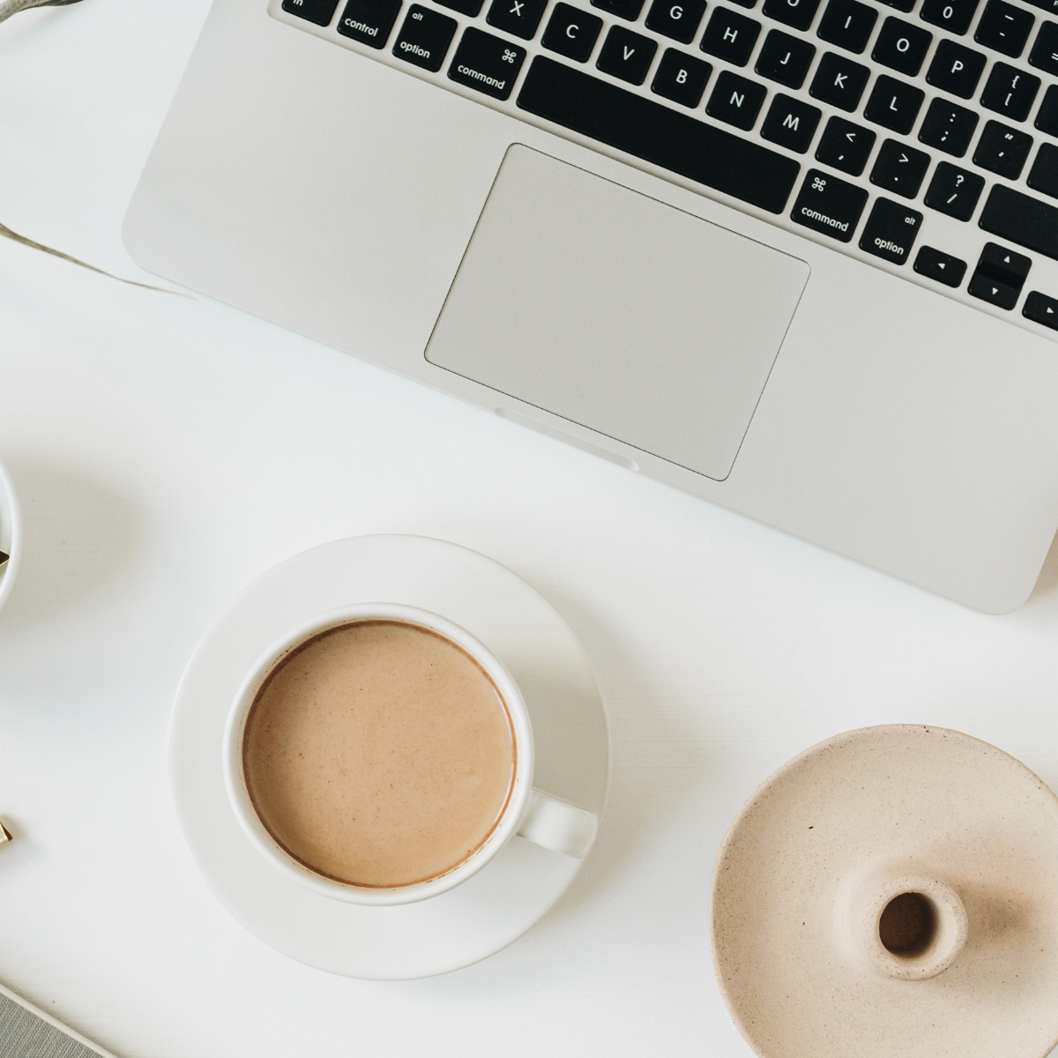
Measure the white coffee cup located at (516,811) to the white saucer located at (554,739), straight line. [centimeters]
5.5 cm.

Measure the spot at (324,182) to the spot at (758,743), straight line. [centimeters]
24.0 cm.

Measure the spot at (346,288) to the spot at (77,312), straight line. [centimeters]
10.2 cm.

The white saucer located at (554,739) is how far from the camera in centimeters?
49.3 cm.

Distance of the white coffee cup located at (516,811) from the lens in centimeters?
44.1 cm.

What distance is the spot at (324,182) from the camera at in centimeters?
47.9 cm.

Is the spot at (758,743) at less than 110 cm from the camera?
Yes.

